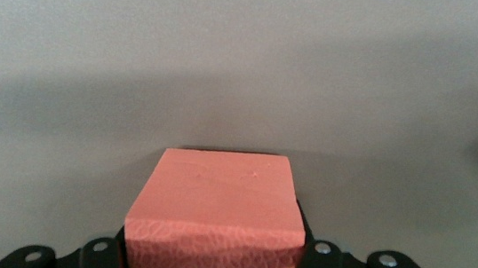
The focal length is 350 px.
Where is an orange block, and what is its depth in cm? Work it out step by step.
Position in the image: (215, 232)
Opposite edges: (125, 226), (303, 226)
Size in pixels = 303 − 125 = 178 px
Actual size ≈ 6.0 cm
Depth = focal length × actual size / size in pixels = 350 × 6.0 / 178 = 11.8 cm
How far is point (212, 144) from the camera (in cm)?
17.9
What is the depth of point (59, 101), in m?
0.17
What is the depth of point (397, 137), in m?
0.18
